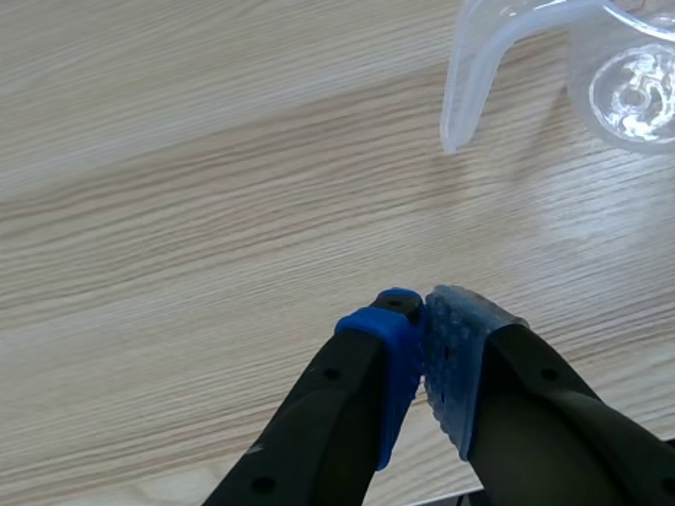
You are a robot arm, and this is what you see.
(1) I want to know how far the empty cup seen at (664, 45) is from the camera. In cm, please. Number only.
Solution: 17.5
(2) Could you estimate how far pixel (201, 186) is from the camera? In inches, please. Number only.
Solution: 11.7
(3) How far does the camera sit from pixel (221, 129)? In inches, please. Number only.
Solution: 12.2
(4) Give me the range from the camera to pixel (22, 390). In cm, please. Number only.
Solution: 27.2
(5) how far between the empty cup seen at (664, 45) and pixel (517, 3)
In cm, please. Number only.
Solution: 5.2
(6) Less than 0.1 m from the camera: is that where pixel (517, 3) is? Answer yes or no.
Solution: no
